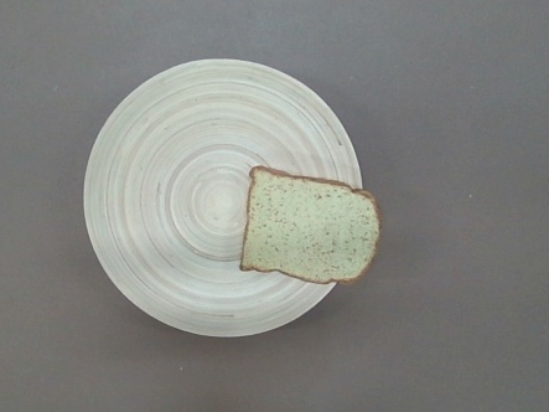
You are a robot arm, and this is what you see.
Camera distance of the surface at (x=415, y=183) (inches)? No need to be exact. 22
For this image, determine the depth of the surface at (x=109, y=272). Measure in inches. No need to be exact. 20
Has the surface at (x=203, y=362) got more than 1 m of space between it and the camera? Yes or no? No.
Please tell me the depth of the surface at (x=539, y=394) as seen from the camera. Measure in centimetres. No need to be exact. 61
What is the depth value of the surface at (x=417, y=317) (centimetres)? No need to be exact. 58
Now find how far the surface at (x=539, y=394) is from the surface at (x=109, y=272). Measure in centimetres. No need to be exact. 55
